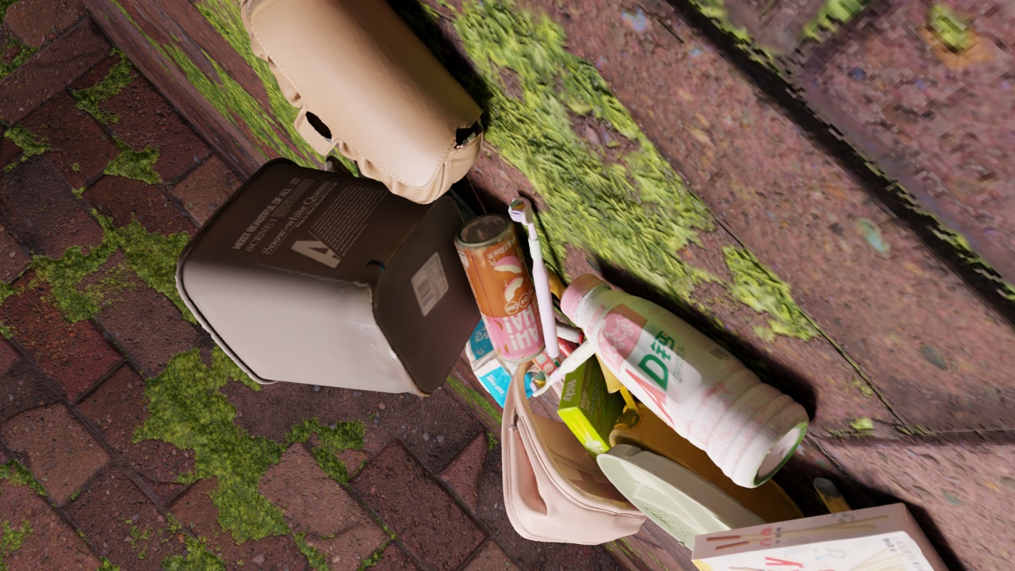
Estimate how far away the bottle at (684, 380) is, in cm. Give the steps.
Endpoints: (573, 282), (788, 460)
Actual size ≈ 20.3 cm
Size in the image = sqrt((788 - 573)^2 + (460 - 282)^2) = 279 px
Focal length ≈ 730 px
Depth = focal length * actual size / size in the image = 730 * 20.3 / 279 = 53.1 cm
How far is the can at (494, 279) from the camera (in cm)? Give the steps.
Endpoints: (477, 217), (528, 361)
Actual size ≈ 14.8 cm
Size in the image = sqrt((528 - 477)^2 + (361 - 217)^2) = 153 px
Depth = focal length * actual size / size in the image = 730 * 14.8 / 153 = 70.6 cm
